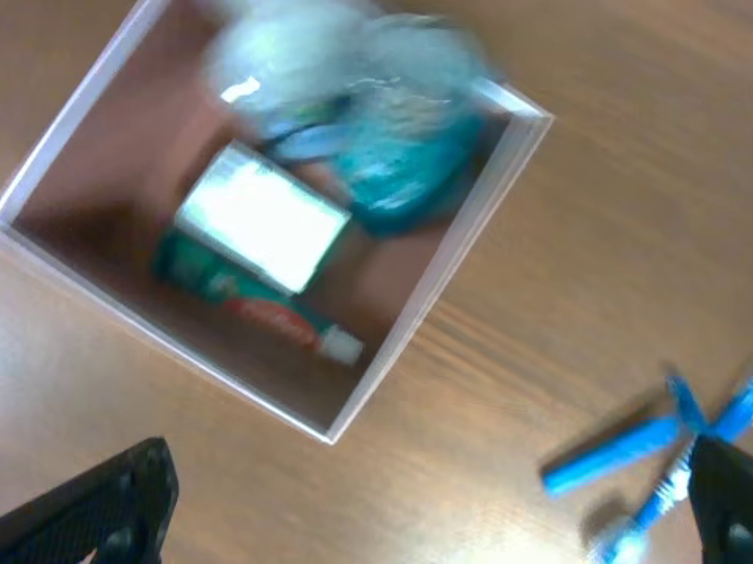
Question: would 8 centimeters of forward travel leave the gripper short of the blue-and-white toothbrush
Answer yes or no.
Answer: Yes.

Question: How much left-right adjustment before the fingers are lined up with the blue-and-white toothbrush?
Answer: For the blue-and-white toothbrush: 13.0 centimeters to the right.

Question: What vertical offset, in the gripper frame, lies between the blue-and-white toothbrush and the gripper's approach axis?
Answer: It's 21.9 centimeters down.

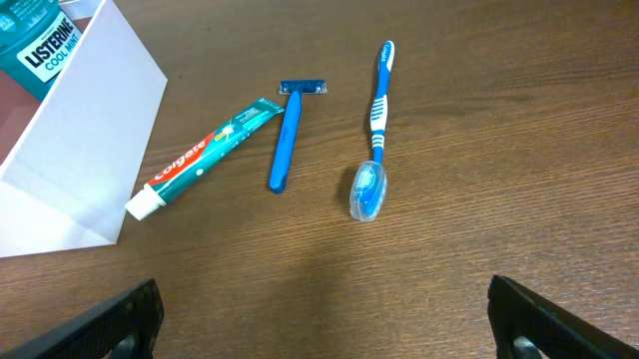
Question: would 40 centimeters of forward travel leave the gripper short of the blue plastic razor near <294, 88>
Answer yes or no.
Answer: No.

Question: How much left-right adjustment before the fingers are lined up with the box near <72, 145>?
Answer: For the box: 16.5 centimeters to the left.

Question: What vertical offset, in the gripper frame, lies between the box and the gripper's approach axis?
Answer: It's 0.2 centimeters up.

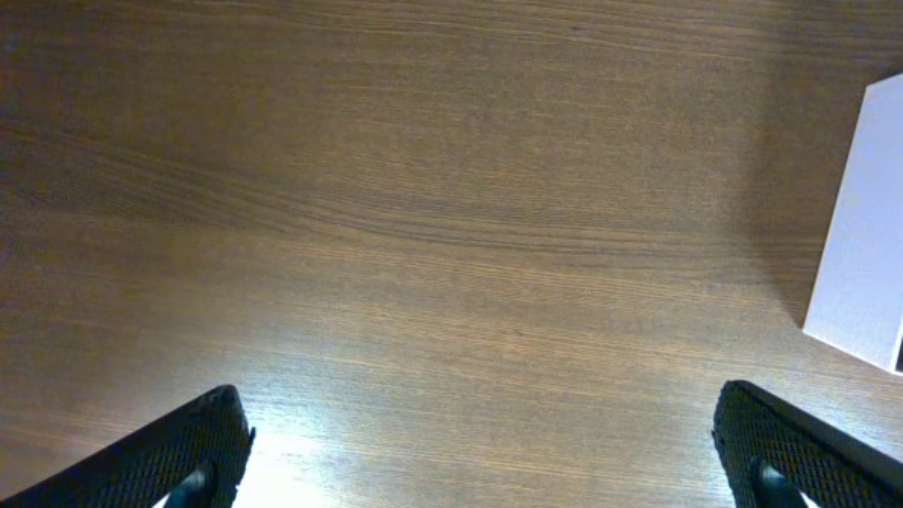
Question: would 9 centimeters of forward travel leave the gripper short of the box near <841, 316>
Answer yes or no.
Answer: Yes.

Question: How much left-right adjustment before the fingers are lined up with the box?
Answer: For the box: 24.3 centimeters to the right.

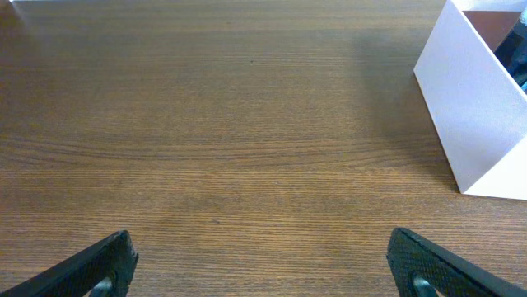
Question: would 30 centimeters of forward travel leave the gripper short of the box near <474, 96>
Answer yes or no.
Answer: No.

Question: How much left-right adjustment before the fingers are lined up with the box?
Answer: For the box: 18.0 centimeters to the right.

